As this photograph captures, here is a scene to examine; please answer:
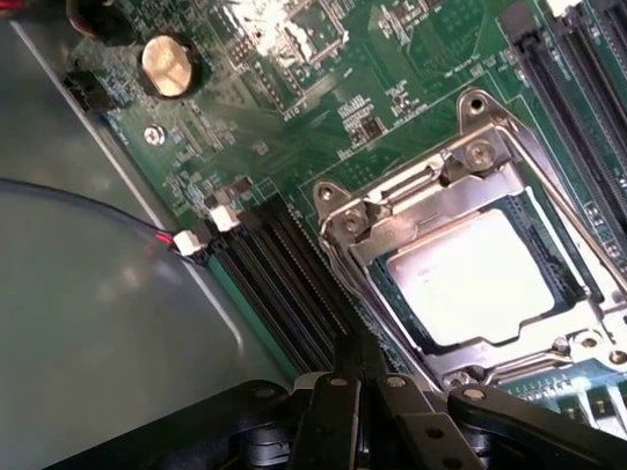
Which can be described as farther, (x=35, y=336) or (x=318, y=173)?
(x=318, y=173)

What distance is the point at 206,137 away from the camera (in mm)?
169

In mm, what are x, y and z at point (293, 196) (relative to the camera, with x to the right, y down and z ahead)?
(-7, -14, 166)

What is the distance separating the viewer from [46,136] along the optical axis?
16.0 cm

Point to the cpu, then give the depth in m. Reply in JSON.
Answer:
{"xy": [487, 278], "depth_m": 0.144}

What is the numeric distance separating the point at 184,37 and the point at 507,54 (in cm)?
10.5

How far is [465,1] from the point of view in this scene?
124 millimetres

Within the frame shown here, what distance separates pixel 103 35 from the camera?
5.88 inches

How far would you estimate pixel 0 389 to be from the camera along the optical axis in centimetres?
11.7

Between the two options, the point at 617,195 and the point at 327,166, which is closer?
the point at 617,195

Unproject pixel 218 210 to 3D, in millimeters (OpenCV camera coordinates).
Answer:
(-32, -9, 156)

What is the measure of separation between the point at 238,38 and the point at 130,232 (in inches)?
3.17

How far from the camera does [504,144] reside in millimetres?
130

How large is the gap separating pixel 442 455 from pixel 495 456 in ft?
0.092

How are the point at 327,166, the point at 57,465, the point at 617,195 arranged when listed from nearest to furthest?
the point at 57,465, the point at 617,195, the point at 327,166

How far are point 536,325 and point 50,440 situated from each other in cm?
14.6

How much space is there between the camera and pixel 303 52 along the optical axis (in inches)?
5.69

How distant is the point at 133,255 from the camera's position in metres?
0.168
